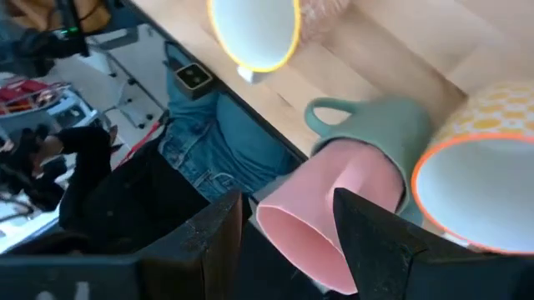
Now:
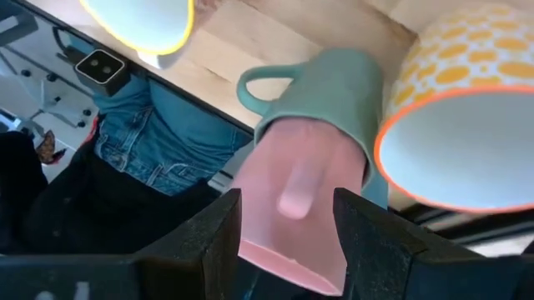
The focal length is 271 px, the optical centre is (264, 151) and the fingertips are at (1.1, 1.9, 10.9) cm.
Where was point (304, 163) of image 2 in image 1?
[349, 175]
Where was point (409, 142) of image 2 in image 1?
[444, 176]
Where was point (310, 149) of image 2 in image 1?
[357, 166]
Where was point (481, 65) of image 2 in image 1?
[511, 120]
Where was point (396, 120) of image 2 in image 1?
[435, 151]
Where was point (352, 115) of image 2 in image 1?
[398, 147]
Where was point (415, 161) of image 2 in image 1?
[447, 194]
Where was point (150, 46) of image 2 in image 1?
[253, 62]
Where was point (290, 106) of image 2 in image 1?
[348, 130]
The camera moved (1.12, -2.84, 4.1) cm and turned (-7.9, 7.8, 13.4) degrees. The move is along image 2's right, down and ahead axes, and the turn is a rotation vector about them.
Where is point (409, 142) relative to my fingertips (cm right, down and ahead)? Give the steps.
Match in image 1: (444, 176)
Lens distortion: small
Corrected for the turn = (444, 176) rotated by (7.9, -7.8, -13.4) degrees = (393, 103)
Parallax in y = 103 - 142 = -39 px
Pixels from centre = 103 - 151 = -48 px
Depth = (focal length * move down - pixels from centre * move ahead) / parallax = (271 * (-2.84) - (-48) * 4.1) / (-39) = (-769.64 - (-196.8)) / (-39) = -572.84 / (-39) = 14.7 cm
Right of the camera = (x - centre x) * depth / focal length = (409 - 264) * 14.7 / 271 = 7.9 cm
Down from the camera = (y - centre y) * depth / focal length = (142 - 151) * 14.7 / 271 = -0.5 cm
From the fingertips = (right, down, depth) - fingertips = (7.9, -0.5, 14.7) - (1.1, 1.9, 10.9) = (6.8, -2.4, 3.8) cm
Between the fingers? no
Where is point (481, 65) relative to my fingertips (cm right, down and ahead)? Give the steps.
Match in image 1: (511, 120)
Lens distortion: small
Corrected for the turn = (511, 120) rotated by (7.9, -7.8, -13.4) degrees = (442, 38)
Parallax in x = 442 - 481 = -39 px
Pixels from centre = 442 - 264 = 178 px
Depth = (focal length * move right - pixels from centre * move ahead) / parallax = (271 * 1.12 - 178 * 4.1) / (-39) = (303.52 - 729.8) / (-39) = -426.28 / (-39) = 10.9 cm
Right of the camera ~ 8.9 cm
Down from the camera ~ -3.5 cm
From the fingertips = (right, down, depth) - fingertips = (8.9, -3.5, 10.9) - (1.1, 1.9, 10.9) = (7.8, -5.4, 0.0) cm
Between the fingers? no
